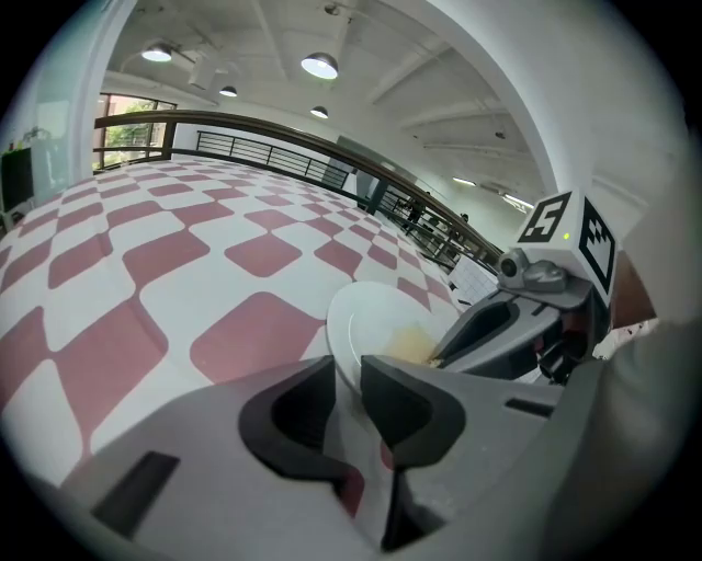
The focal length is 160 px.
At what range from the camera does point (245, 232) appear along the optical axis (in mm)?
194

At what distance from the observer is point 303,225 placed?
288mm

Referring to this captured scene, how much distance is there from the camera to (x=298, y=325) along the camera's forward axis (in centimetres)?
12.7

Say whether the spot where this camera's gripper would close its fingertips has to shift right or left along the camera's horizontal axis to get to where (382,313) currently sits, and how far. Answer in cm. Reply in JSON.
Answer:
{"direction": "right", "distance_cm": 2.5}

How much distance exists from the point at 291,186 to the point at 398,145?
20.554 ft

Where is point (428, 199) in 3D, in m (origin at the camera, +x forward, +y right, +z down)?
(0.998, 0.537, -0.523)

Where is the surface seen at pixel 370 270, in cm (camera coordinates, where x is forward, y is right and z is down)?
(25.5, 3.3, -1.1)

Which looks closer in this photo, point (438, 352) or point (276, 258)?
point (438, 352)

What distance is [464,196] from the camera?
5.225 metres

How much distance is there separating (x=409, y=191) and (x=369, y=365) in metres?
1.114

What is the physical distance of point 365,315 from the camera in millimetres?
153

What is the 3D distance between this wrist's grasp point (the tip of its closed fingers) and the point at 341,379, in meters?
0.029

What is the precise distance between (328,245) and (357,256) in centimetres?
5.0

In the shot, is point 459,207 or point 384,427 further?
point 459,207

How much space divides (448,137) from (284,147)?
5.000 metres

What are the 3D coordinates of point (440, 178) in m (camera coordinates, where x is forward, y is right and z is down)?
(5.378, 3.543, -3.851)

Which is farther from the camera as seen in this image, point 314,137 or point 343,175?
point 343,175

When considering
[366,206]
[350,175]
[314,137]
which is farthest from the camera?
[350,175]

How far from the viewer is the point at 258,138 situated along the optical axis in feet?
12.829

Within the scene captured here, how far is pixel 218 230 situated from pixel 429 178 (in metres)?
7.210

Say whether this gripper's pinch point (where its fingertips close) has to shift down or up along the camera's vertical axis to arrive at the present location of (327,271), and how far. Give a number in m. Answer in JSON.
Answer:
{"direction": "up", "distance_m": 0.061}

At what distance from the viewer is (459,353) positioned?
106 mm

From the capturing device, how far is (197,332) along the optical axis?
0.279ft

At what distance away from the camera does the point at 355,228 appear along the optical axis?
0.406 meters

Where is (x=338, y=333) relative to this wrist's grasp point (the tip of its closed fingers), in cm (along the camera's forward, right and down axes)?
(2.5, -1.7, -0.5)

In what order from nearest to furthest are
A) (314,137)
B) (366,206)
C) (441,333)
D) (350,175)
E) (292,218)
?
(441,333)
(292,218)
(314,137)
(366,206)
(350,175)

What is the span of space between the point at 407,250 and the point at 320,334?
40.0 centimetres
